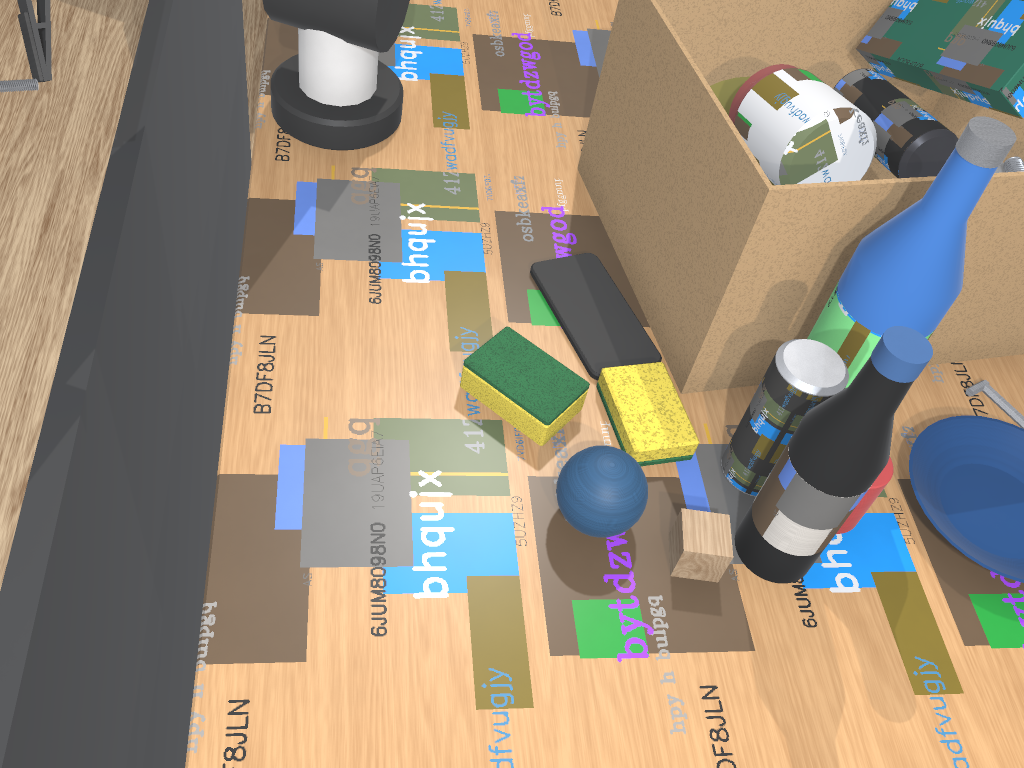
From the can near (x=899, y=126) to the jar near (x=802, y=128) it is 0.093 metres.
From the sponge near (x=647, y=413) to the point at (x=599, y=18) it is 0.635 metres.
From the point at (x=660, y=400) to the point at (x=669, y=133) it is 0.218 metres.
